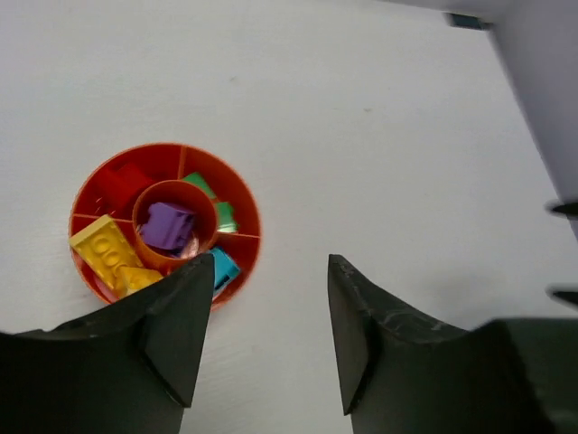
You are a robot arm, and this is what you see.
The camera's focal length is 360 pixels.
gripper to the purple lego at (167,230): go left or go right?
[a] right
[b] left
b
